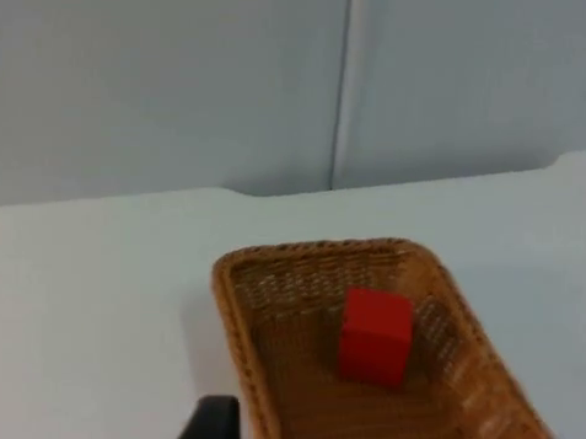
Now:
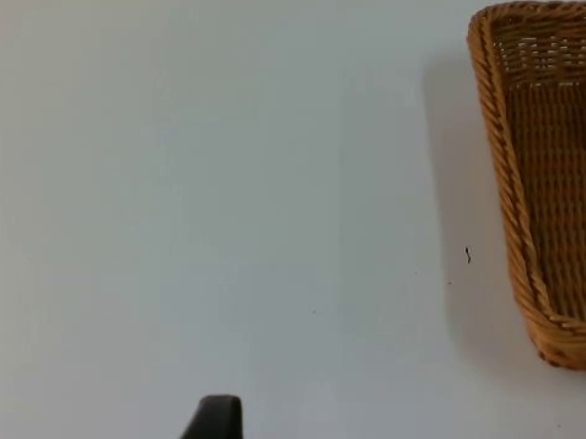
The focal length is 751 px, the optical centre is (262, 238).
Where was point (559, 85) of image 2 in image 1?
[301, 313]
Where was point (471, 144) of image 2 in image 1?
[231, 381]
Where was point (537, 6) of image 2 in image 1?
[269, 250]
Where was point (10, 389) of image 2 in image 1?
out of view
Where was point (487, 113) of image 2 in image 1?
[236, 359]
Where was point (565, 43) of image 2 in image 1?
[299, 278]
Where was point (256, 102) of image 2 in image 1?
[12, 365]
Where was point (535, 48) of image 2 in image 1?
[274, 285]
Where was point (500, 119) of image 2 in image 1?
[248, 364]
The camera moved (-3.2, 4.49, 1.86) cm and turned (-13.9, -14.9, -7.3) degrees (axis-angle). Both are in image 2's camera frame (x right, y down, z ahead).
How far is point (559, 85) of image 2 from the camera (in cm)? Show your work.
Same point in image 1: (301, 313)
Lens distortion: small
Corrected for the turn = (301, 313) rotated by (13.9, 14.9, 7.3) degrees = (507, 146)
Shift in y = 146 − 85 = 61 px
Pixels from centre = 146 − 238 = -92 px
Depth = (focal length × move down − pixels from centre × move ahead) ÷ shift = (751 × 4.49 − (-92) × 1.86) ÷ 61 = (3371.99 − (-171.12)) ÷ 61 = 3543.11 ÷ 61 = 58.1 cm
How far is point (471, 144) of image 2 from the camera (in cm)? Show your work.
Same point in image 1: (231, 381)
Lens distortion: small
Corrected for the turn = (231, 381) rotated by (13.9, 14.9, 7.3) degrees = (422, 205)
Shift in y = 205 − 144 = 61 px
Pixels from centre = 205 − 238 = -33 px
Depth = (focal length × move down − pixels from centre × move ahead) ÷ shift = (751 × 4.49 − (-33) × 1.86) ÷ 61 = (3371.99 − (-61.38)) ÷ 61 = 3433.37 ÷ 61 = 56.3 cm
